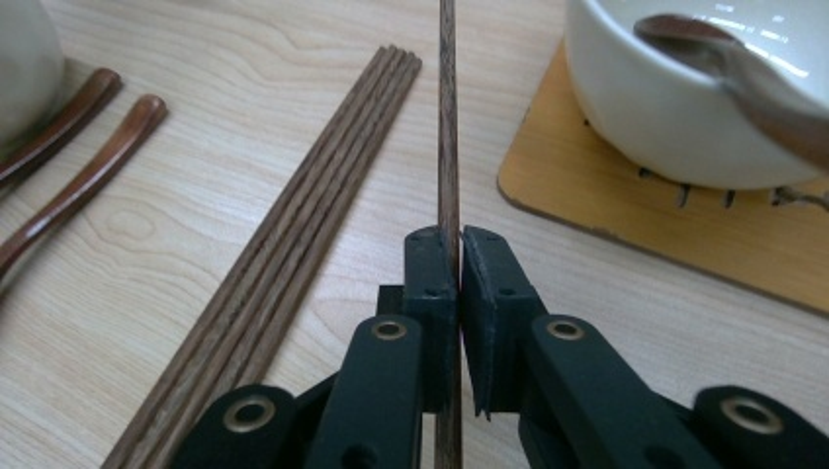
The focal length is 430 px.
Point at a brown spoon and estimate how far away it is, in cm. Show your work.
Location: (790, 118)
Endpoints: (732, 96), (761, 59)
Apparent size = √((761 - 732)² + (96 - 59)²) = 47 px
Real size ≈ 1.1 cm
Distance = focal length × real size / apparent size = 430 × 1.1 / 47 = 10.1 cm
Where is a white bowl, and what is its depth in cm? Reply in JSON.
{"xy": [657, 108], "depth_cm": 11.6}
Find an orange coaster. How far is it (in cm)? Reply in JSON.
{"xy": [755, 243], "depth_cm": 15.0}
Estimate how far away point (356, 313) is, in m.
0.16
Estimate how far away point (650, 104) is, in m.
0.12
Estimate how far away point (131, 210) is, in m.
0.19
